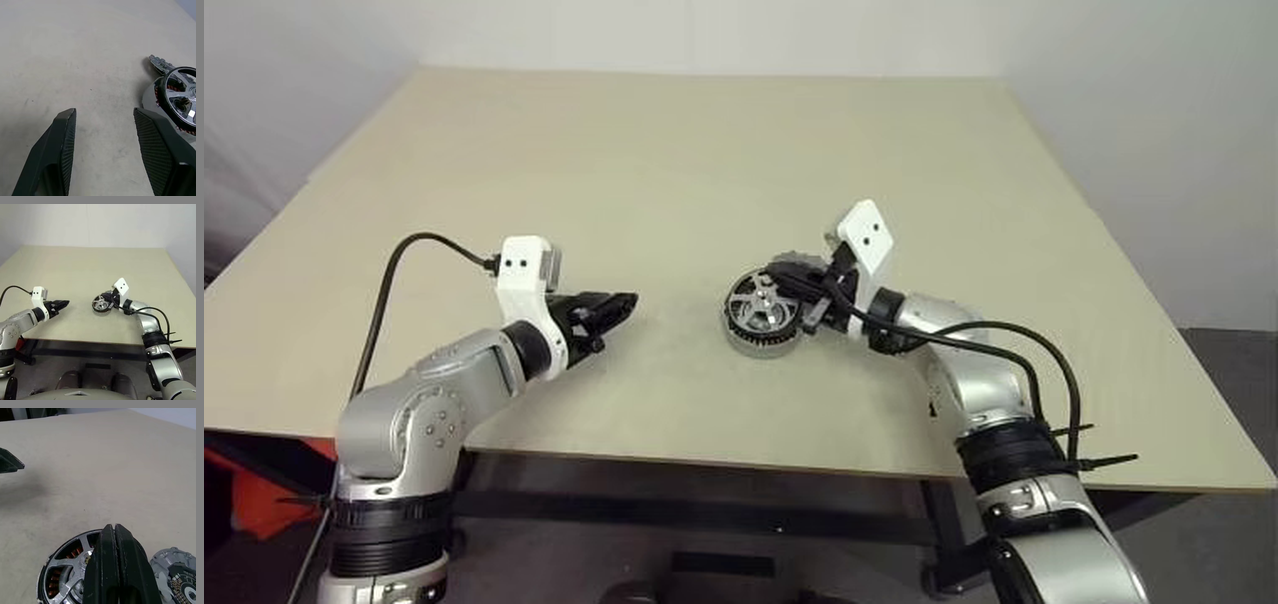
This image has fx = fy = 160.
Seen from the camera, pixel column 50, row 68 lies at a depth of 164 mm.
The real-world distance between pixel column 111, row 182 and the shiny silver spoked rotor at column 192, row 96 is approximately 122 mm.
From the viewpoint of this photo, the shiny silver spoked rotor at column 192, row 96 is 174 mm away.
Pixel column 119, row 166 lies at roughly 136 mm from the camera.
